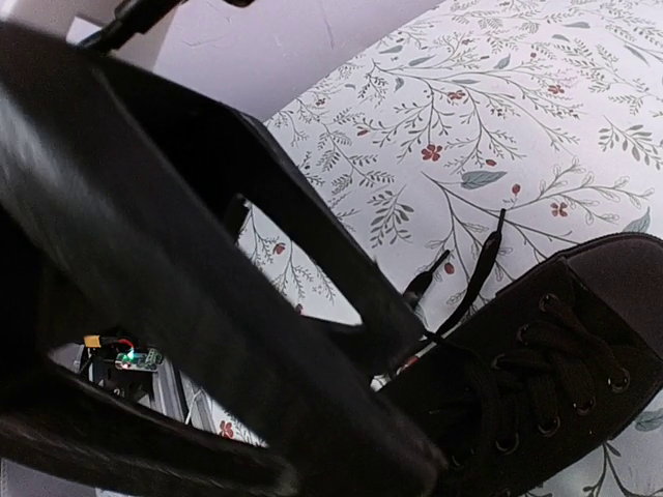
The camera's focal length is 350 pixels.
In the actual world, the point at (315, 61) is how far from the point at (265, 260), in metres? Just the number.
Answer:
0.347
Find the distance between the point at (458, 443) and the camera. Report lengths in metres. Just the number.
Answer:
0.101
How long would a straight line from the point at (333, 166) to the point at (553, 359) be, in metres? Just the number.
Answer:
0.241
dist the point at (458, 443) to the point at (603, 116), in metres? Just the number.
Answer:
0.249
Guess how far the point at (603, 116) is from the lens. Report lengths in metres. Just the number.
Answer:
0.198
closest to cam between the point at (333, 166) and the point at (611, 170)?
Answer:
point at (611, 170)
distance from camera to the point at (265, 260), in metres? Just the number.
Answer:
0.280
